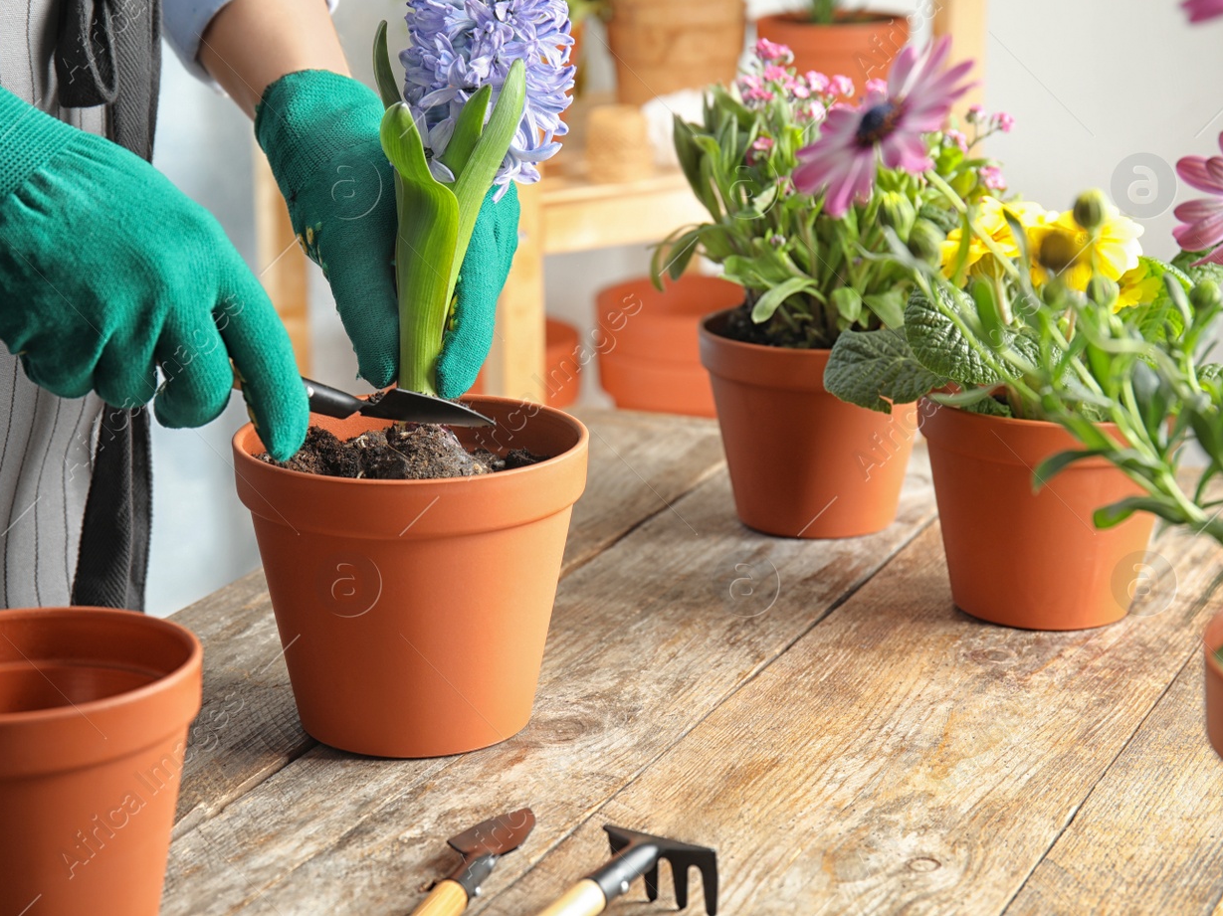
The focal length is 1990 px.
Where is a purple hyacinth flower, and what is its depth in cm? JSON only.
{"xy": [488, 41], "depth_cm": 73.0}
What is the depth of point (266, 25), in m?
0.936
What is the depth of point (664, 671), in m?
0.807
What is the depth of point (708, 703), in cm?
77.7
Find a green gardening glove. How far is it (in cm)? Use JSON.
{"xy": [64, 247], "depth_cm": 69.3}
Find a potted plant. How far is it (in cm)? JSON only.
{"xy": [468, 538], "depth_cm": 71.8}
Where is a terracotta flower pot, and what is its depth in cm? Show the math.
Location: (417, 587)
Edge pixels: (305, 730), (557, 412)
Size in pixels = √((557 - 305)² + (730 - 412)²) = 406 px
Actual size ≈ 14.9 cm
Distance = focal length · actual size / size in pixels = 1990 · 14.9 / 406 = 73.0 cm
